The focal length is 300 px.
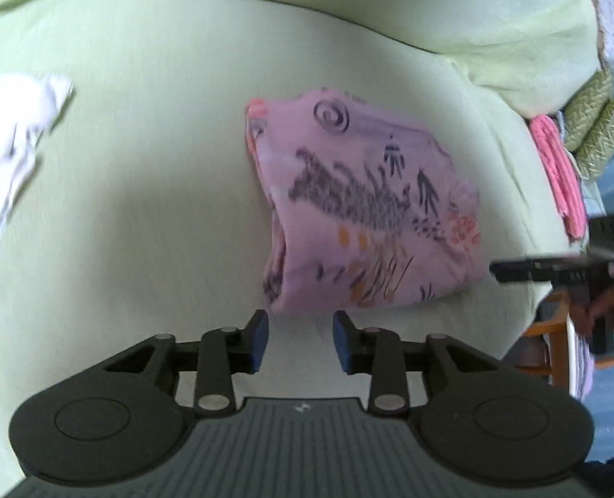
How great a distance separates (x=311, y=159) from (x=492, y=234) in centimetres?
30.2

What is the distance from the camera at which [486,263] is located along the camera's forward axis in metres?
0.338

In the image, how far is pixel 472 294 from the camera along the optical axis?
1.031 feet

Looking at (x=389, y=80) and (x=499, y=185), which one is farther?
(x=499, y=185)

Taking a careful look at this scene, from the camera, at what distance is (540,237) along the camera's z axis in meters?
0.535

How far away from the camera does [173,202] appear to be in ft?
0.630

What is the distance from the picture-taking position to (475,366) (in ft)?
0.243

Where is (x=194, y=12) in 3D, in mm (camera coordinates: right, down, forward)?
(-125, -265, 238)

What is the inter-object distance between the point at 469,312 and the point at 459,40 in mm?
488

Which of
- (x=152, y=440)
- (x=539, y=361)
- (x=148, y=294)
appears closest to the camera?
(x=152, y=440)

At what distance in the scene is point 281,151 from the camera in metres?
0.213

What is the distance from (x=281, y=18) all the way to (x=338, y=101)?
168 mm

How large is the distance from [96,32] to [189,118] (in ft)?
0.539

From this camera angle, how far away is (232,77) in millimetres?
238

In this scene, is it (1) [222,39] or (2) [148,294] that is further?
(1) [222,39]

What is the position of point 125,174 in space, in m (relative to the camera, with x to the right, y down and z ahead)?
(-0.129, -0.053, 0.179)

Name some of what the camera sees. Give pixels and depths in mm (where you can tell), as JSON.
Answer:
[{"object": "folded pink garment", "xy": [361, 204]}, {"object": "white crumpled cloth", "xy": [19, 136]}, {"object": "pink cloth", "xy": [559, 176]}, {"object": "pale green bed sheet", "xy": [148, 208], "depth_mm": 183}, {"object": "green pillow", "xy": [509, 48], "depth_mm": 428}, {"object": "woven basket", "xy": [598, 127]}]

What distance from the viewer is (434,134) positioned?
13.81 inches
